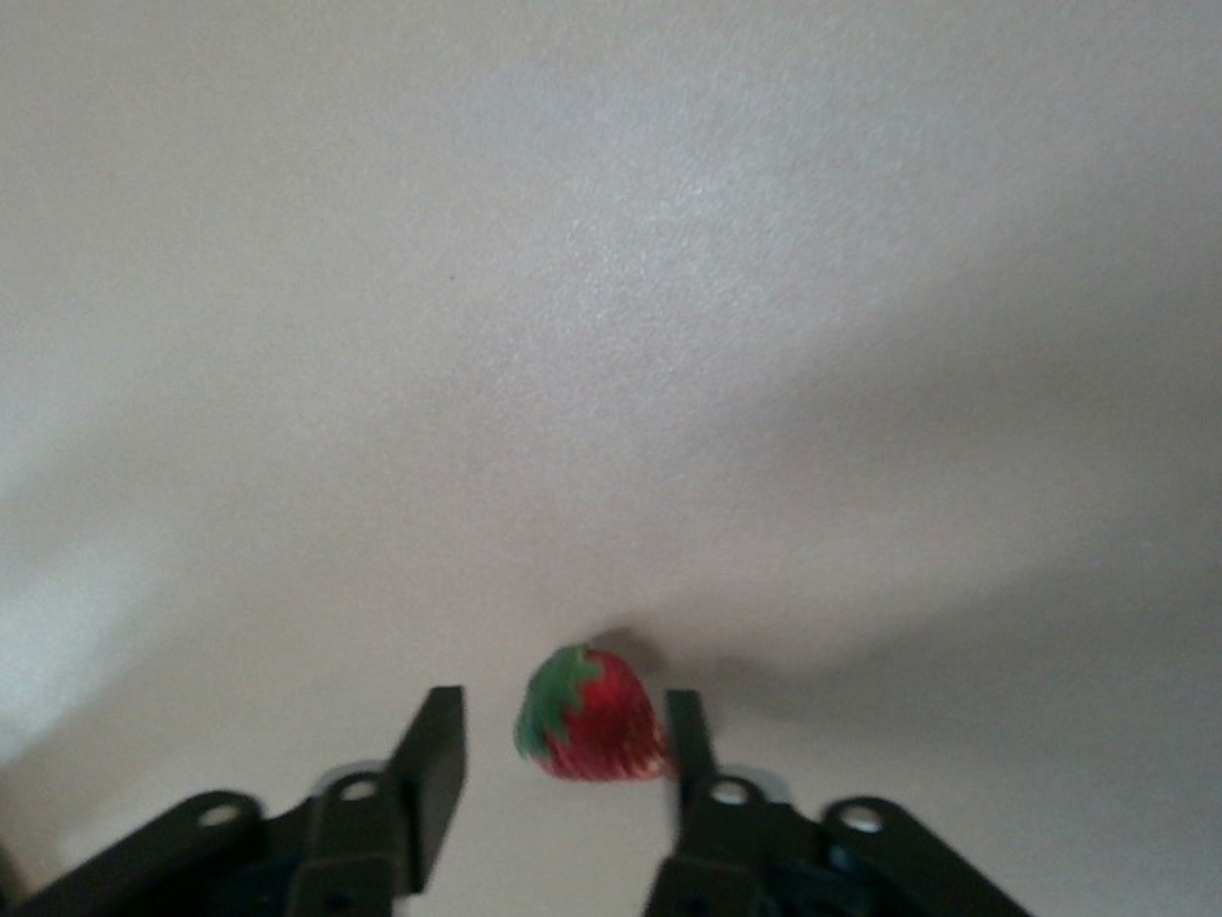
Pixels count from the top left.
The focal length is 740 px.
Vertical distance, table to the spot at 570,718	2.5 centimetres.
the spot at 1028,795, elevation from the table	0.0 centimetres.
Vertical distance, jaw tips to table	3.0 centimetres.
